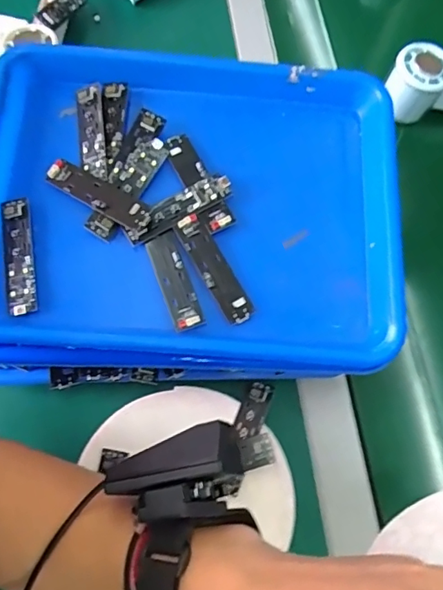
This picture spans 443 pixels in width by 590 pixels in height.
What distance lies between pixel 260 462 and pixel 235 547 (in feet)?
0.490

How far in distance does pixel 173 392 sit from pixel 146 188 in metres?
0.172

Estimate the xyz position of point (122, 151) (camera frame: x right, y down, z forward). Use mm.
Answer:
(-80, -116, 404)

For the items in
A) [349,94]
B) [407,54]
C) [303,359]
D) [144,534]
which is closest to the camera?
[144,534]

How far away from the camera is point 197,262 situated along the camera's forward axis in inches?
15.49

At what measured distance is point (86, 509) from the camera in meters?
0.296

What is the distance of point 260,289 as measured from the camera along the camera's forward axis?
0.402m

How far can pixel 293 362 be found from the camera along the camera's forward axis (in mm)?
391

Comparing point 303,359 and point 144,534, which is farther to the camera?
point 303,359

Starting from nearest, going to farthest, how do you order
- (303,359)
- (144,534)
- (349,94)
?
1. (144,534)
2. (303,359)
3. (349,94)

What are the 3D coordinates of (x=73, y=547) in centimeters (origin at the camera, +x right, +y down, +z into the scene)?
(-8.4, 14.2, 29.2)

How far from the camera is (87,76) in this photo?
1.353 feet

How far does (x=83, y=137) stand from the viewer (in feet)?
1.328

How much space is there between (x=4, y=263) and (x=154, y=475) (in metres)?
0.211

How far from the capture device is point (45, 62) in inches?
15.76

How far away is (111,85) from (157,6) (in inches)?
9.40

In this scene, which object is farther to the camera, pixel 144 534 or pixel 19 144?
pixel 19 144

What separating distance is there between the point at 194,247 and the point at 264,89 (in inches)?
6.14

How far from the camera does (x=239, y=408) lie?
42.8cm

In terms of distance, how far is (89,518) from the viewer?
0.294 metres

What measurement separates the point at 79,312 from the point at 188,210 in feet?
0.378

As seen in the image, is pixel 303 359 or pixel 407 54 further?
pixel 407 54

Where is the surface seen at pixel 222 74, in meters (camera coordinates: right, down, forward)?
(0.001, -0.186, 0.417)
